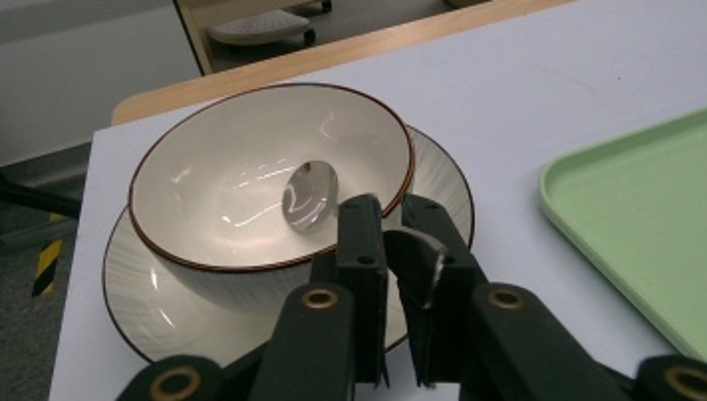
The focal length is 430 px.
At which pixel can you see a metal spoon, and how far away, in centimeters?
(308,195), 21.0 centimeters

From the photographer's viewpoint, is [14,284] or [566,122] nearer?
[566,122]

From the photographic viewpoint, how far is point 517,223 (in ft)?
0.762

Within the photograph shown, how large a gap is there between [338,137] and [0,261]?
1.359 m

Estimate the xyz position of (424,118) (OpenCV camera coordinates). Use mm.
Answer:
(50, -59, 311)

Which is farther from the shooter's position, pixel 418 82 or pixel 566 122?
pixel 418 82

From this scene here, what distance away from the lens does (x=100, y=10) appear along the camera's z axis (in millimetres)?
1121

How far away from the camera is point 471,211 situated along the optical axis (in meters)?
0.198

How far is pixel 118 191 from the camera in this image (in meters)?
0.288

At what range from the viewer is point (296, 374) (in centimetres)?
5.5

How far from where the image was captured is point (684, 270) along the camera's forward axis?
0.199m

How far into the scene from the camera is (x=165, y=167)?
0.190 metres

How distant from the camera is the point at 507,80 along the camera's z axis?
337 millimetres

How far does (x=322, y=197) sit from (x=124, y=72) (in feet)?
4.147

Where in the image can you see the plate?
(151, 304)

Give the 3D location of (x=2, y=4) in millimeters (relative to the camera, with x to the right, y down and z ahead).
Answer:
(-866, -483, 1044)

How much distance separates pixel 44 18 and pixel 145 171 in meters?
1.235

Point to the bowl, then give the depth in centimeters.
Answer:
[221, 177], 20.8 centimeters

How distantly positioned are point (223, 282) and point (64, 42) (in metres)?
1.314

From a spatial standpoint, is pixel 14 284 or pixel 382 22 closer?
pixel 14 284
